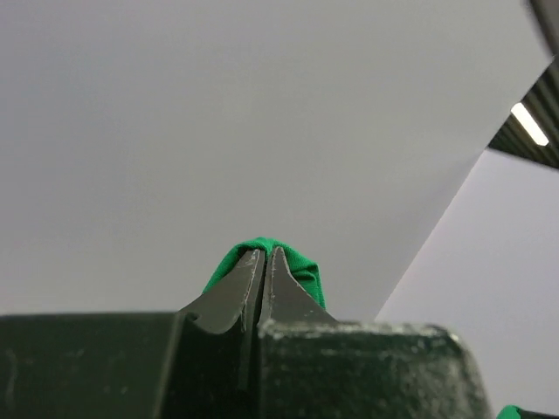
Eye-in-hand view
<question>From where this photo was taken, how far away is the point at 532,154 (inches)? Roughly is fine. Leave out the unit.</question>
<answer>139</answer>
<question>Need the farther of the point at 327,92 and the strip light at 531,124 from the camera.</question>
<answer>strip light at 531,124</answer>
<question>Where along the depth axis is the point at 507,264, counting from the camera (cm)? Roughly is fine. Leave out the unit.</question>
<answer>82</answer>
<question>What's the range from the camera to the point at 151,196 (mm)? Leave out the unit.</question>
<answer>544</answer>
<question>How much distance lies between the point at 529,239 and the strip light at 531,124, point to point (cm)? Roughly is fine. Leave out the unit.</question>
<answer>366</answer>
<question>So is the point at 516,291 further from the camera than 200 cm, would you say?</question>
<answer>no</answer>
